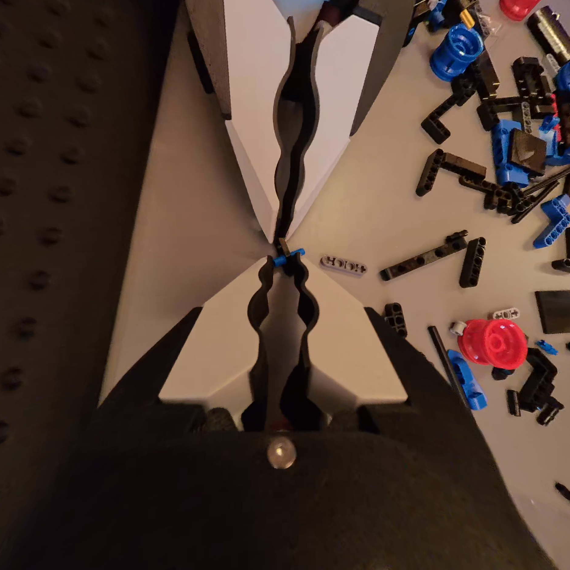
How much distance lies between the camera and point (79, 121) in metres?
0.128

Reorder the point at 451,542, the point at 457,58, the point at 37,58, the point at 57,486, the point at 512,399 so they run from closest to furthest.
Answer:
the point at 451,542
the point at 57,486
the point at 37,58
the point at 512,399
the point at 457,58

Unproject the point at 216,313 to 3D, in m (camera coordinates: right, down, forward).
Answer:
(-0.025, 0.011, 0.090)

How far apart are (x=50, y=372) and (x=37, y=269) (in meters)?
0.048

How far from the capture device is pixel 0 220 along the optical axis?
11.4cm

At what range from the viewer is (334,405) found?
0.070 metres

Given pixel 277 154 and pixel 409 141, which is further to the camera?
pixel 409 141

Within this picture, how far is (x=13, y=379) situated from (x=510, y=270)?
0.998ft

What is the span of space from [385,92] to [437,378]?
0.220 meters

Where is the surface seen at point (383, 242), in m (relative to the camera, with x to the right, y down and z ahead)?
(0.069, -0.030, 0.172)

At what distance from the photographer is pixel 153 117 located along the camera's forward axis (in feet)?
0.505

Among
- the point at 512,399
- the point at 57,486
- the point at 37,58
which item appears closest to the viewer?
the point at 57,486

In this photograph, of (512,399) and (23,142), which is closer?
(23,142)

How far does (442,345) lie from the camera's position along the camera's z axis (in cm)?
16.2

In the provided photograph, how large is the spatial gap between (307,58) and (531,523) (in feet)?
0.960

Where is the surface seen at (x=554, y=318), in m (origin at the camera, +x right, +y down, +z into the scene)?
(0.200, 0.025, 0.184)

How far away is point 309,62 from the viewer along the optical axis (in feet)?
0.332

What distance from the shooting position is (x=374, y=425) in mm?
59

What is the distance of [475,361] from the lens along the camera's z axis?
6.48 inches

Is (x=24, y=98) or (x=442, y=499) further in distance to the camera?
(x=24, y=98)

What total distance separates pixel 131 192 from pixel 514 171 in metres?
0.277

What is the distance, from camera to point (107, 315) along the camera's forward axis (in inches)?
5.06

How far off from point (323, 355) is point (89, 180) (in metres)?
0.145
